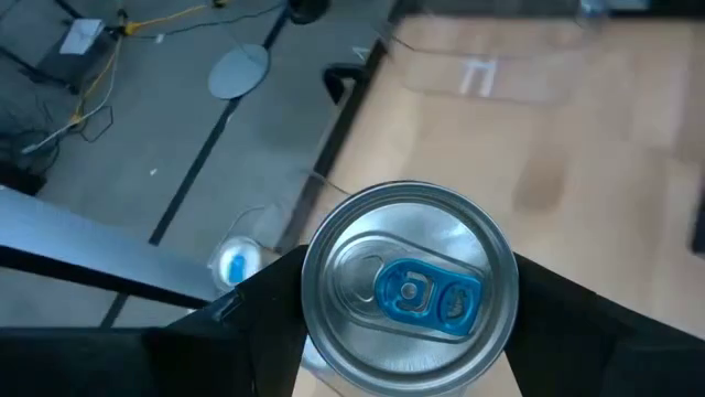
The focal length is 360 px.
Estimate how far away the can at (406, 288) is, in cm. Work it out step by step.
Real size ≈ 5.2 cm
Endpoints: (302, 288), (517, 288)
Apparent size = 517 - 302 = 215 px
Distance from the camera = focal length · real size / apparent size = 360 · 5.2 / 215 = 8.7 cm
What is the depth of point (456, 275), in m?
0.084
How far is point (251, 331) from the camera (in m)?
0.065
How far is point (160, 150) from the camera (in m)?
1.950
